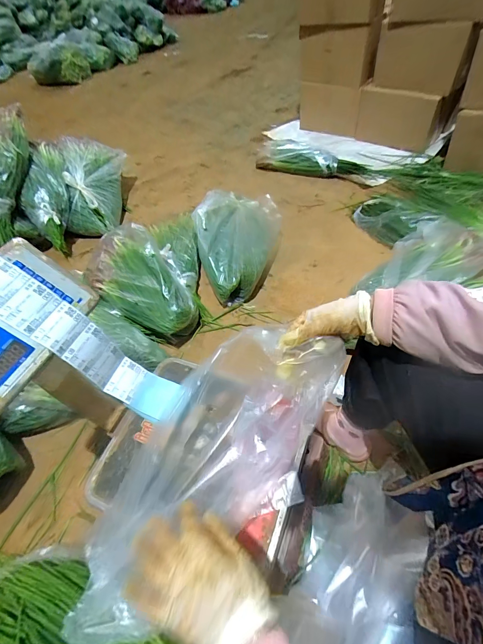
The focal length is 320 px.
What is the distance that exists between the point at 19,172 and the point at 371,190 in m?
1.40

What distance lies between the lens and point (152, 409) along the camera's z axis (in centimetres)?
56.7

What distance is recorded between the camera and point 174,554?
30.6 centimetres

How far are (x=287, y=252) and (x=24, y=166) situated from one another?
106.9 cm

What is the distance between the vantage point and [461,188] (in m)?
1.21

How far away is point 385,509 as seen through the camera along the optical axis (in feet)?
1.93

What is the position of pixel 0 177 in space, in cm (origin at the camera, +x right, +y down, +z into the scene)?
(-88.5, -52.9, 116.1)

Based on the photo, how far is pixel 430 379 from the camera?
410mm

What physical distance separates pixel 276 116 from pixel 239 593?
244.4cm

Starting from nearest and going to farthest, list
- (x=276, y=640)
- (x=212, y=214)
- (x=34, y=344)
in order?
1. (x=276, y=640)
2. (x=34, y=344)
3. (x=212, y=214)

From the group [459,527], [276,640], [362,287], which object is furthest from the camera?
[362,287]

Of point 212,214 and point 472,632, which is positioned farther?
point 212,214

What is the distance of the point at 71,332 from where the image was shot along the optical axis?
1.589 ft

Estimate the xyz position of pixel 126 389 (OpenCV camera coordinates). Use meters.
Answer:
(-0.206, 0.121, 0.564)

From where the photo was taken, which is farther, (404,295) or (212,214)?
(212,214)

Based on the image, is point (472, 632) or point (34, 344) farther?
point (34, 344)

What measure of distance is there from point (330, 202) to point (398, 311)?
103.8 cm

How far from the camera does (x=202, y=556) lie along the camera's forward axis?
30.0 centimetres

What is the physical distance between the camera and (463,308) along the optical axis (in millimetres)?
346

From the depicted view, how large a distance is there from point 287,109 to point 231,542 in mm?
2421

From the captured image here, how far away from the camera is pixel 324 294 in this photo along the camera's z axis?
3.556 ft

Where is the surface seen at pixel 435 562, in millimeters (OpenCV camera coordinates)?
(230, 286, 375)

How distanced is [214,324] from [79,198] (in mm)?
835
